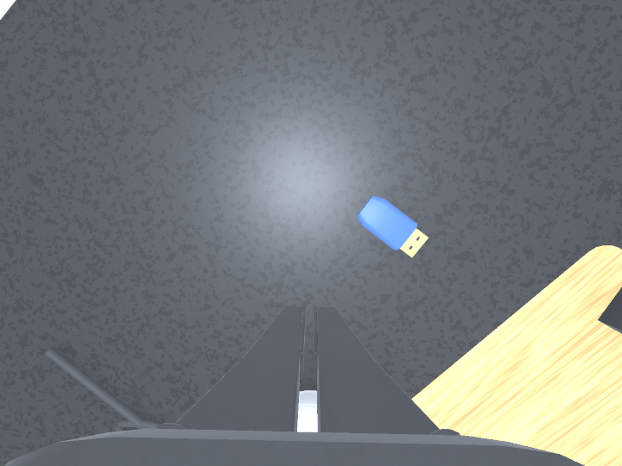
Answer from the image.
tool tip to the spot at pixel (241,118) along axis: 7.8 cm
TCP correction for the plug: right 4.4 cm, up 1.9 cm
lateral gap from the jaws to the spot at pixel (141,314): left 10.4 cm
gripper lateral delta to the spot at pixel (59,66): left 14.3 cm
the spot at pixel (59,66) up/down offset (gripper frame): up 10.4 cm
